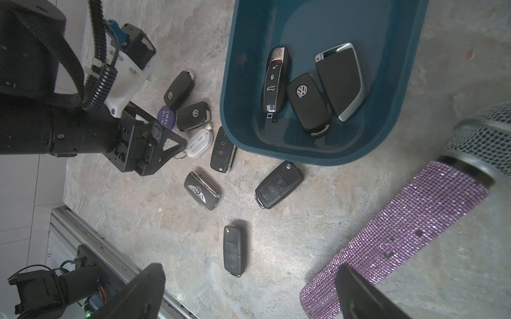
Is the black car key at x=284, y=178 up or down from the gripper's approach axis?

down

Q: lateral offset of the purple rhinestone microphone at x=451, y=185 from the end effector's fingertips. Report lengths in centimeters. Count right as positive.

15.7

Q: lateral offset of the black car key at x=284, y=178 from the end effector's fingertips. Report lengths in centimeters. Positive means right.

4.4

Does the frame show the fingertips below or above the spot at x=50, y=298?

above

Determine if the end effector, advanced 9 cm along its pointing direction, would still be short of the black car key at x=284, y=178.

yes

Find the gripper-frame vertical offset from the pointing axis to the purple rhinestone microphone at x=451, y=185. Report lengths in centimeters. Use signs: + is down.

-1.4

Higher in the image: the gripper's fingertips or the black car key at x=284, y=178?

the black car key at x=284, y=178

